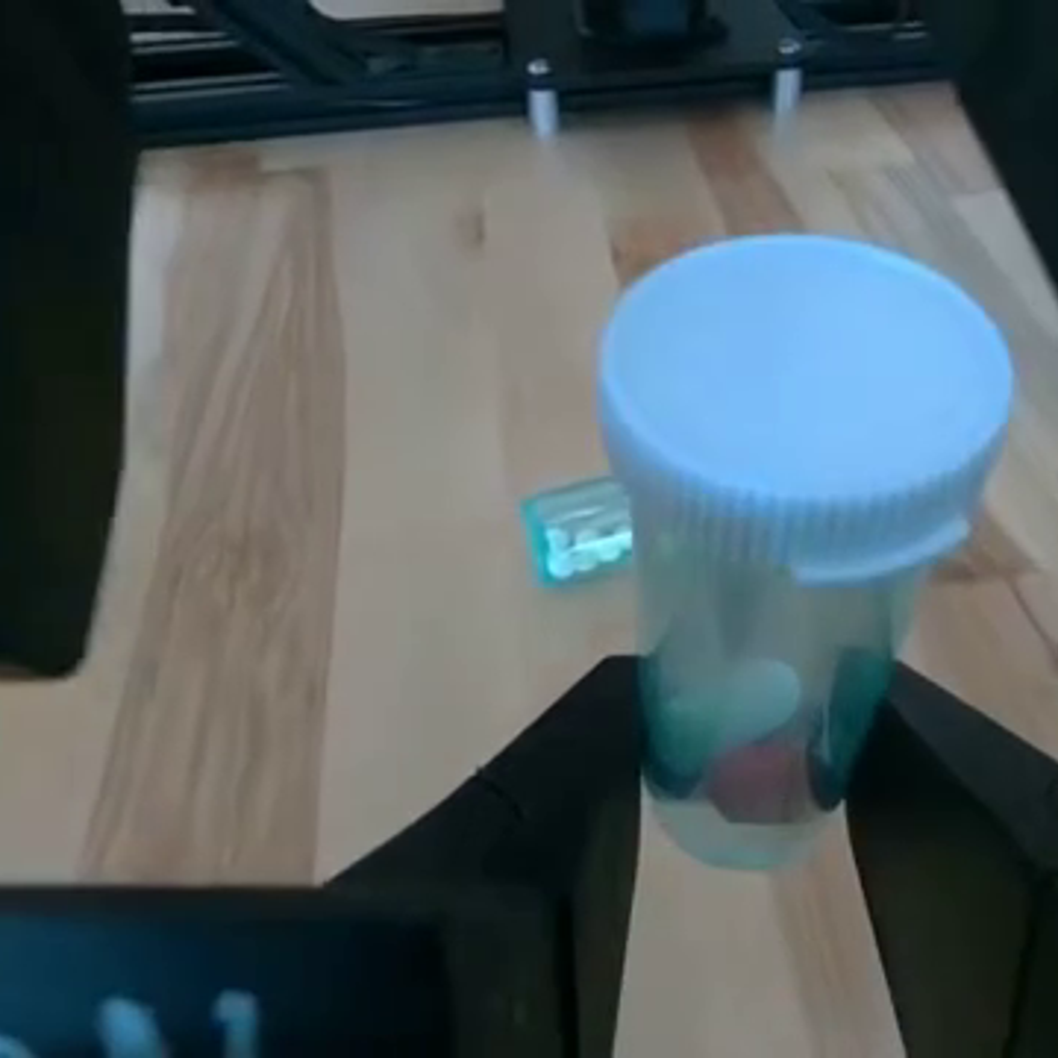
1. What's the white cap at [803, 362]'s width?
The white cap at [803, 362] has a width of 0.027 m.
